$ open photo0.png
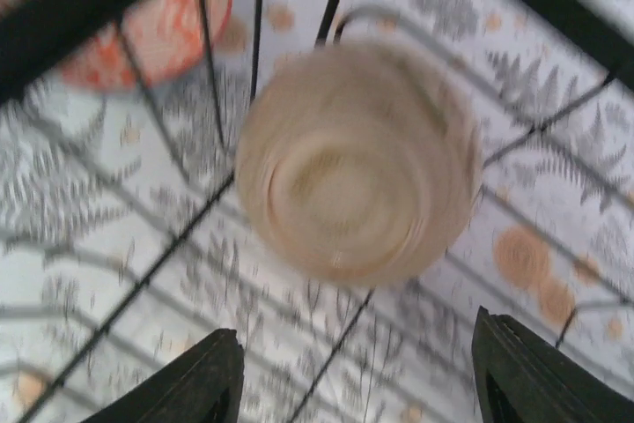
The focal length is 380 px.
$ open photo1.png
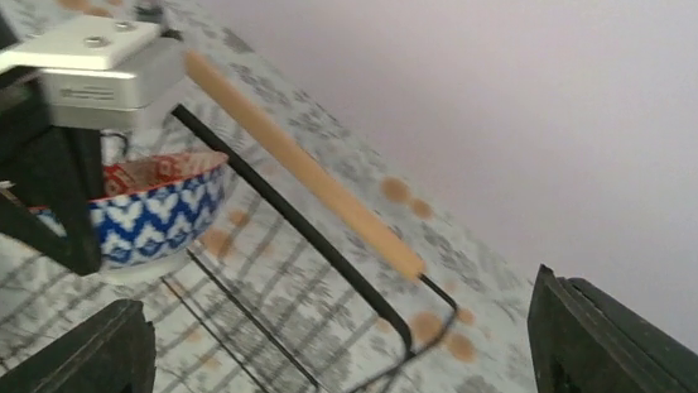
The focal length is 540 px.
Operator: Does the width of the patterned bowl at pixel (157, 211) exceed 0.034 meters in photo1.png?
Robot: Yes.
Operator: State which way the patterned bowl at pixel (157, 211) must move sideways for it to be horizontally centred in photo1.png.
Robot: right
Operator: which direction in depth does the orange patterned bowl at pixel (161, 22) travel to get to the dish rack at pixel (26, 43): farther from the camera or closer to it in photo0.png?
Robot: closer
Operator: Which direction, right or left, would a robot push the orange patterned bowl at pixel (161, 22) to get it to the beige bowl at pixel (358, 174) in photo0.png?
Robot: right
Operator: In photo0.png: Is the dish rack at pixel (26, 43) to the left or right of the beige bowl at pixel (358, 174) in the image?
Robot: left
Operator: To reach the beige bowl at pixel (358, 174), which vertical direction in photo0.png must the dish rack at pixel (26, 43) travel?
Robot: down
